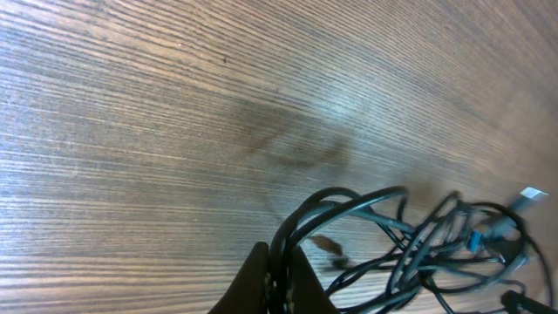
**Of the spot at (x=166, y=271) and the spot at (x=436, y=106), which lies nearer to the camera? Answer in a sentence.**
Looking at the spot at (x=166, y=271) and the spot at (x=436, y=106), what sits nearer the lens is the spot at (x=166, y=271).

**How far away from the viewer does the spot at (x=251, y=86) sit? Answer in a sentence.**
Measured from the camera, the spot at (x=251, y=86) is 17.9 cm away.

**What's the z-distance of the spot at (x=124, y=248) from the camera? Answer in a sentence.**
The distance between the camera and the spot at (x=124, y=248) comes out to 18.2 cm.

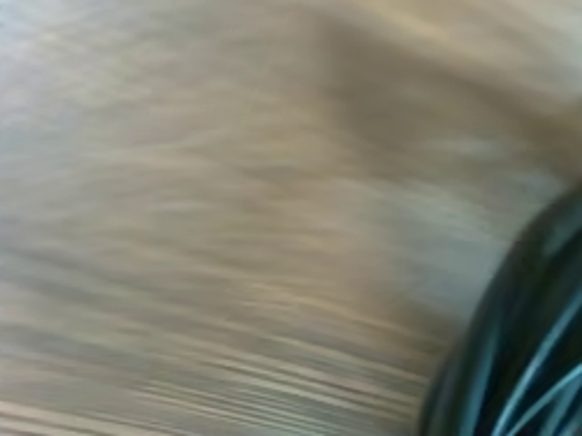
**How far away from the viewer does the spot at (x=297, y=70) sit? Answer in a sentence.**
Measured from the camera, the spot at (x=297, y=70) is 12.0 cm away.

**What's the z-distance of the spot at (x=295, y=158) from the camera? Answer in a sentence.**
The distance between the camera and the spot at (x=295, y=158) comes out to 12.5 cm.

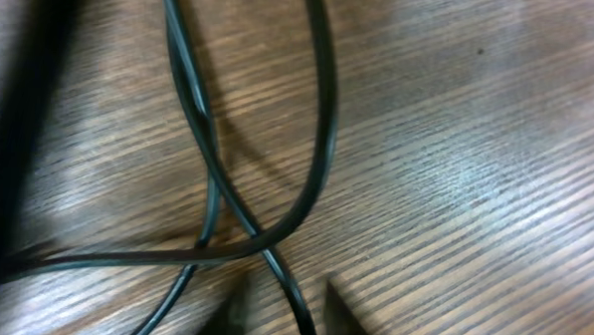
**How far away from the viewer does the spot at (x=4, y=147) sit? Answer in a sentence.**
Measured from the camera, the spot at (x=4, y=147) is 7.2 cm away.

**What's the z-distance of the spot at (x=438, y=118) from the camera? Answer in a sentence.**
The distance between the camera and the spot at (x=438, y=118) comes out to 10.9 cm.

